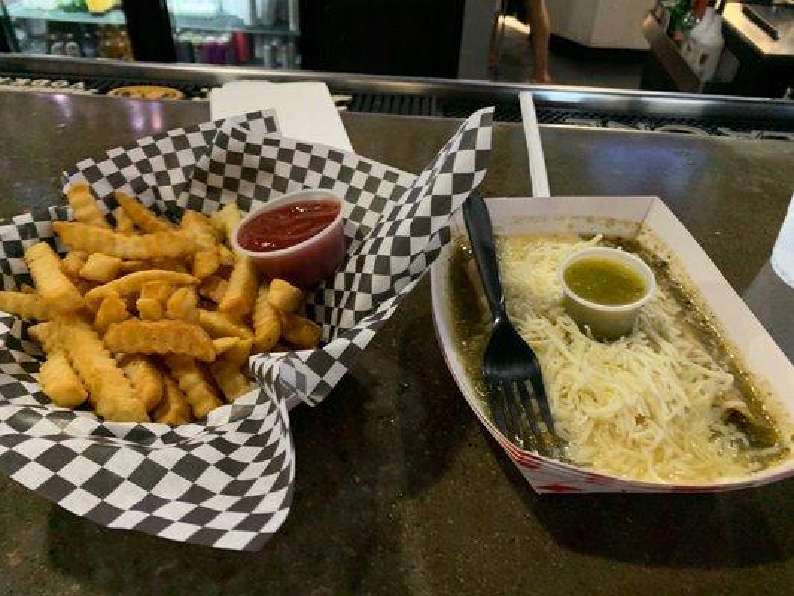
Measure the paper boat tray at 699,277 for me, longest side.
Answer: About 9.1 inches.
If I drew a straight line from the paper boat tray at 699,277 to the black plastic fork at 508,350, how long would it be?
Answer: About 5.0 inches.
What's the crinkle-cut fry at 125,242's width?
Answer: About 0.5 inches.
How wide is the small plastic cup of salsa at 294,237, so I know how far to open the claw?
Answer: About 2.4 inches.
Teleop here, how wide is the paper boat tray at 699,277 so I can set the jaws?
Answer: About 6.3 inches.
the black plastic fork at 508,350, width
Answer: About 0.9 inches.
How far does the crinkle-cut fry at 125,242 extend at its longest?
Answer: About 2.8 inches.
